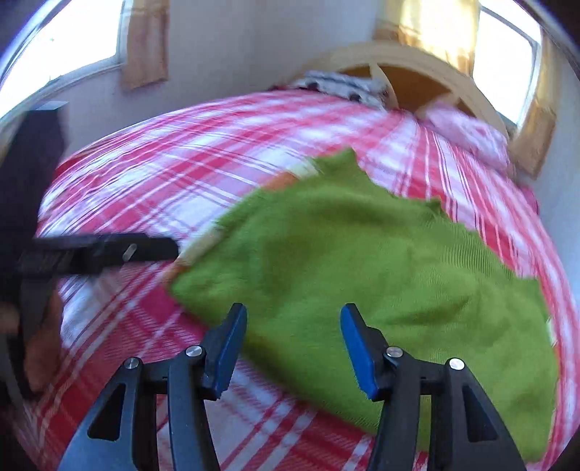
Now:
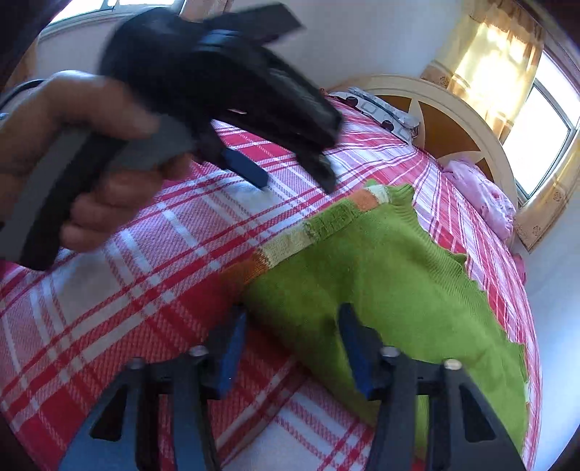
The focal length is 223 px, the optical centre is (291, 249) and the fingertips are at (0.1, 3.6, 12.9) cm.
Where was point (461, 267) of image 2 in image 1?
[433, 213]
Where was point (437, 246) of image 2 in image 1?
[401, 199]
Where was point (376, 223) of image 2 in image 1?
[299, 198]
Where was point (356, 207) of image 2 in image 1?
[266, 190]
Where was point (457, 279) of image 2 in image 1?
[429, 227]
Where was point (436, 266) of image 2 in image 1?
[394, 220]
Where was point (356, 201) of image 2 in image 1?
[267, 184]
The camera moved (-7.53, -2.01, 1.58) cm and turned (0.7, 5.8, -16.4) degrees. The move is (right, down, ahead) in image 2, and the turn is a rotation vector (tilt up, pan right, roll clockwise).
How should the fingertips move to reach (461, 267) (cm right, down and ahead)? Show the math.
Match in image 1: (433, 213)
Lens distortion: too large to triangulate
Estimated depth ≈ 24.6 cm
Right of the camera ≈ 24.0 cm
Down from the camera ≈ 2.5 cm
Offset = (right, down, depth) − fingertips = (24.0, 2.5, 24.6) − (0.1, 3.6, 12.9) = (23.9, -1.1, 11.7) cm
Would closing now pinch that exact spot? no
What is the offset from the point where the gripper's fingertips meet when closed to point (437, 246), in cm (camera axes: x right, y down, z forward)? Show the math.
Match in image 1: (401, 199)
Lens distortion: too large to triangulate
Estimated depth ≈ 25.0 cm
Right of the camera ≈ 19.4 cm
Down from the camera ≈ -0.4 cm
Offset = (right, down, depth) − fingertips = (19.4, -0.4, 25.0) − (0.1, 3.6, 12.9) = (19.3, -4.0, 12.1) cm
Would closing now pinch that exact spot? no
